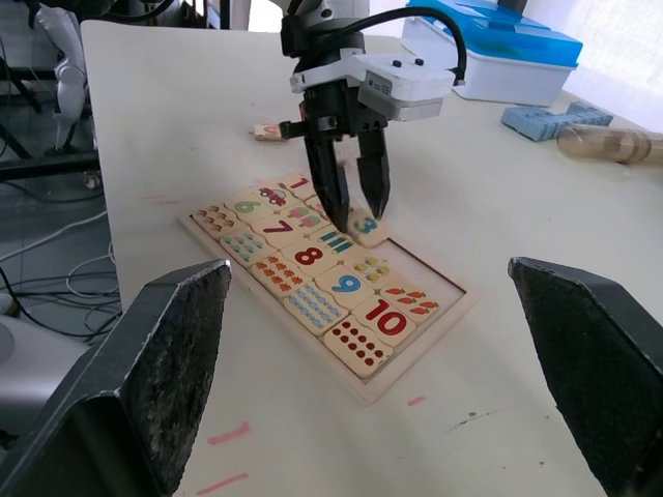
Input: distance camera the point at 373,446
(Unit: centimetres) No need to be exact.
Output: 20 centimetres
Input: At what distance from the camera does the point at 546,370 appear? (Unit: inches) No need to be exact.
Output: 3 inches
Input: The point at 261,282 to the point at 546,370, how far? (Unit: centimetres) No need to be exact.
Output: 20 centimetres
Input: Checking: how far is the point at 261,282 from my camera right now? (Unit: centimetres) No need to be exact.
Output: 27 centimetres
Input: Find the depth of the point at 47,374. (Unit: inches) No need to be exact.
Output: 14 inches
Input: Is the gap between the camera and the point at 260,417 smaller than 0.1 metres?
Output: no
